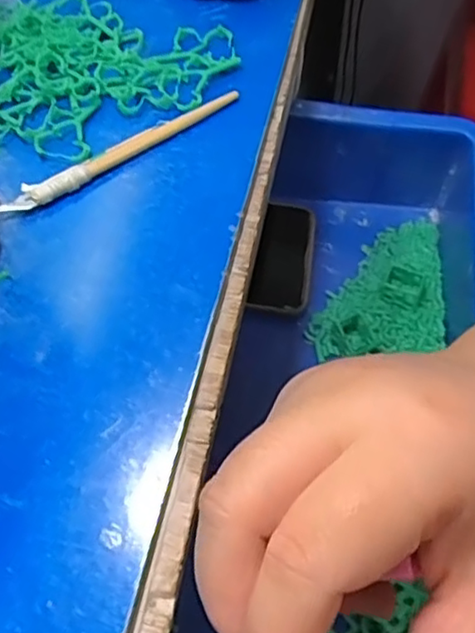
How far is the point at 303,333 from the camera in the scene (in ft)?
1.285

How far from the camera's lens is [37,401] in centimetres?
22.3

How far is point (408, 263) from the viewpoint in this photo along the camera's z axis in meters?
0.407

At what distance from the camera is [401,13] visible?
978 millimetres

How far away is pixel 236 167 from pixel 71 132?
0.257 ft

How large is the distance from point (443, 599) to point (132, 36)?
0.918 feet

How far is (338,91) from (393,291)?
66.0 cm

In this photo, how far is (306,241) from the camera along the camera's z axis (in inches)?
15.93

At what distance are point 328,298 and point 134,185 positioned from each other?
16.9 cm

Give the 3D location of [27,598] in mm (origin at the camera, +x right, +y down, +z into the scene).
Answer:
(-62, 84, 192)

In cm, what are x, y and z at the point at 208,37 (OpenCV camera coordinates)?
(-1.5, -14.1, 31.3)

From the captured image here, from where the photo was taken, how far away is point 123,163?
275 millimetres

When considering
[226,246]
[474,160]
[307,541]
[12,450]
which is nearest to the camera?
[307,541]

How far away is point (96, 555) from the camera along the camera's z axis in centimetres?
19.8

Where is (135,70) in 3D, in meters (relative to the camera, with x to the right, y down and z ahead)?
(-0.049, -0.119, 0.298)

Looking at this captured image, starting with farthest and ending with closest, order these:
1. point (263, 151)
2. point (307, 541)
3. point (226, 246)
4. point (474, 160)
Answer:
1. point (474, 160)
2. point (263, 151)
3. point (226, 246)
4. point (307, 541)

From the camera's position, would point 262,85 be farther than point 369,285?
No

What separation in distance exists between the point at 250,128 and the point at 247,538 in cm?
19.4

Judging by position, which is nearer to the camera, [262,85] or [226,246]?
[226,246]

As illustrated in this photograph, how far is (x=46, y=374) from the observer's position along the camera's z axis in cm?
22.8

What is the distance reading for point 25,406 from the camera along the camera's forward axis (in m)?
0.222

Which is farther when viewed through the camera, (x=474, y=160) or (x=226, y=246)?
(x=474, y=160)

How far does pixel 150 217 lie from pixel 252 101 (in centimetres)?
8.0
